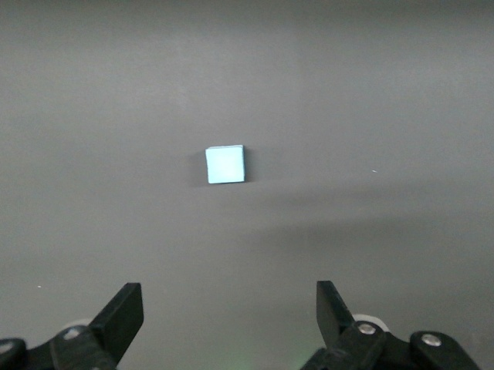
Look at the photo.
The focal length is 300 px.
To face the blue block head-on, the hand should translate 3.3 centimeters to the left and 8.0 centimeters up.
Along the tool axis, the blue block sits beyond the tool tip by 35.3 centimeters.
